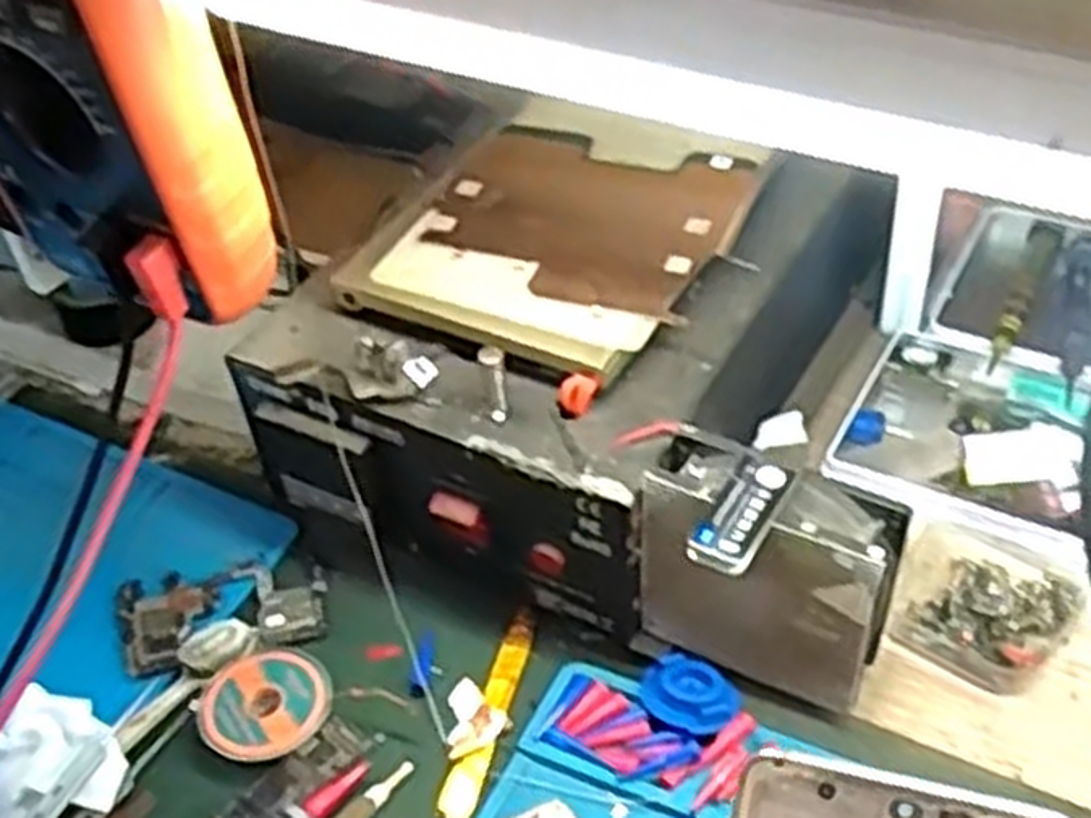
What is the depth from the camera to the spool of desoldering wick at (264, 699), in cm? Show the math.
Opposite edges: (195, 705), (332, 705)
Real size across the view ≈ 4.8 cm
Apparent size = 332 − 195 = 137 px
Focal length ≈ 1230 px
Distance = focal length × real size / apparent size = 1230 × 4.8 / 137 = 43.1 cm
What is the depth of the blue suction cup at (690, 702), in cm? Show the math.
Opposite edges: (649, 667), (726, 724)
Real size across the view ≈ 3.3 cm
Apparent size = √((726 − 649)² + (724 − 667)²) = 96 px
Distance = focal length × real size / apparent size = 1230 × 3.3 / 96 = 42.3 cm
